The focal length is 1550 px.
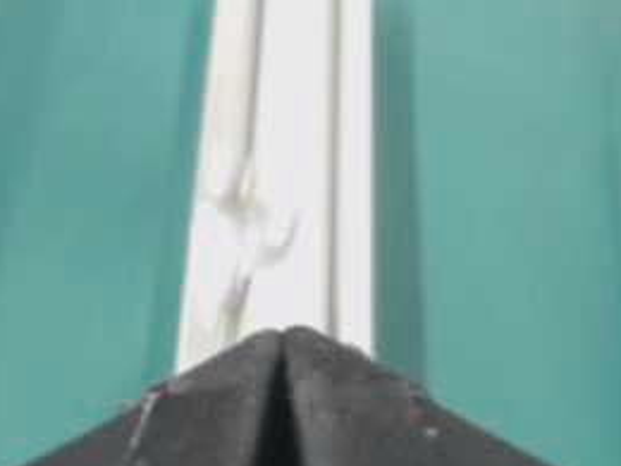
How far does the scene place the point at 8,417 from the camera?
0.462 meters

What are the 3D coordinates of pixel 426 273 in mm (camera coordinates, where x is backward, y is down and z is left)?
(-534, 14, -40)

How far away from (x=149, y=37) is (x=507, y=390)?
0.665ft

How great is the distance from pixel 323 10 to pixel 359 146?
0.233 feet

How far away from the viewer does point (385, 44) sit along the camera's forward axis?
2.020ft

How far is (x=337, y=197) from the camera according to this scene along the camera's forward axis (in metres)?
0.524

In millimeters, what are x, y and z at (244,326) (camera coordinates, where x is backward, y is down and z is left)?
(-471, 28, 20)

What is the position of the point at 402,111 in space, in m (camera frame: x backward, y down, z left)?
(-0.590, -0.046, -0.035)

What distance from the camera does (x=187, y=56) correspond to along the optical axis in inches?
23.39

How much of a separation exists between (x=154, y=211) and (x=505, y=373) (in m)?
0.132

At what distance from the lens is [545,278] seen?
54.2cm

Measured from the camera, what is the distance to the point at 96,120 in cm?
56.1

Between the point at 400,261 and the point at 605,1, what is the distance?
0.622 feet

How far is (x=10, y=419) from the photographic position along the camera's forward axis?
18.17 inches

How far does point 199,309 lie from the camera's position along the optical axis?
47.0 centimetres

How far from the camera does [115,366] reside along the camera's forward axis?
0.483 metres

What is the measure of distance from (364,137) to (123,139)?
0.284 feet
